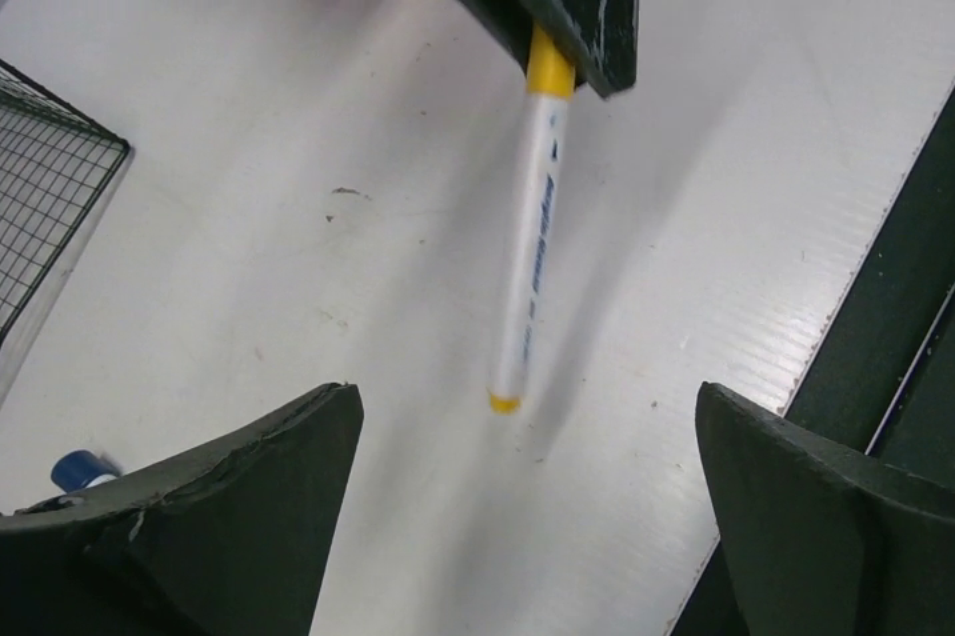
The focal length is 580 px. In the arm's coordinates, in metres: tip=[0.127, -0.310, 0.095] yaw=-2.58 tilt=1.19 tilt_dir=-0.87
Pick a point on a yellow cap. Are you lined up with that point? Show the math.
Yellow cap: pixel (548, 66)
Spot straight below the gripper: (597, 432)
Gap right in the picture ≈ 0.016 m, ignoring height (the point only appears left of the landing spot because of the viewpoint)
Gap up in the picture ≈ 0.080 m
Picture right, in the arm's axes = (cos(yaw), sin(yaw)) = (cos(-2.58), sin(-2.58)) = (-0.846, -0.533)
Picture up, in the arm's axes = (-sin(yaw), cos(yaw)) = (0.533, -0.846)
Move = gap right × picture right + gap up × picture up = 0.016 × (-0.846, -0.533) + 0.080 × (0.533, -0.846) = (0.029, -0.076) m
New position = tip + move = (0.127, -0.310) + (0.029, -0.076) = (0.156, -0.386) m
Distance to move = √(0.029² + (-0.076)²) = 0.081 m
Lined up (within 0.02 m)? 0.081 ≥ 0.02, so no
